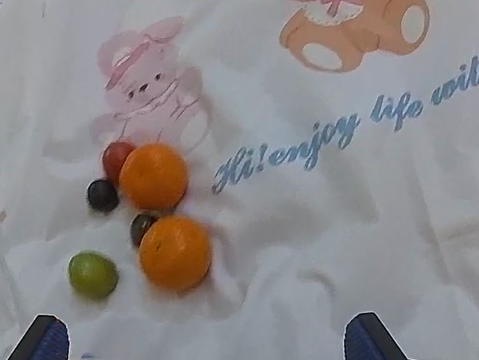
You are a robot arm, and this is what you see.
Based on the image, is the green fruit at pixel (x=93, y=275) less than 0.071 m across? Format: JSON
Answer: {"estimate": true}
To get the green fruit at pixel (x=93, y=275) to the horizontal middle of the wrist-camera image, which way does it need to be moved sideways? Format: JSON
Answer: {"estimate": "right"}
